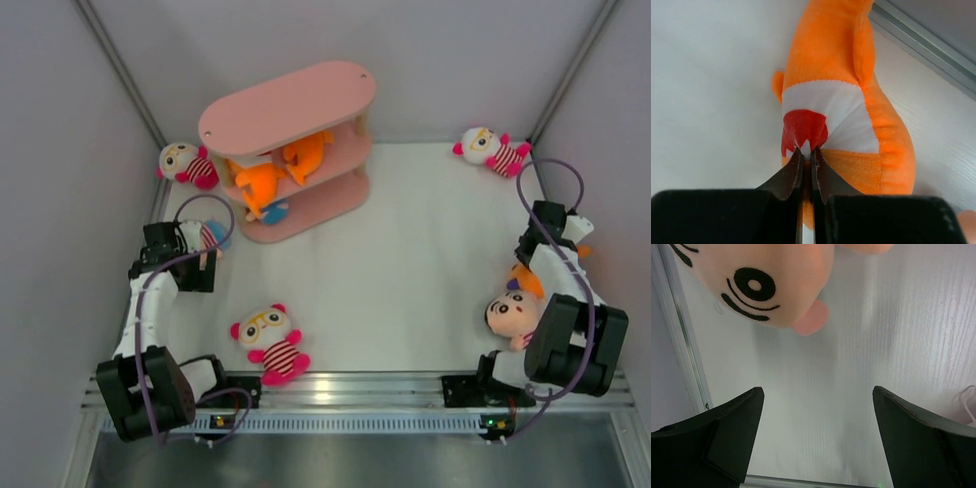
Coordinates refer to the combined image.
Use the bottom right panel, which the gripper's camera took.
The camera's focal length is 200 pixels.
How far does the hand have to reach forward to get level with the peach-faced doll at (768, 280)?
Estimated 2.7 cm.
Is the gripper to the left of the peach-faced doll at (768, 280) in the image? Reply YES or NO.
NO
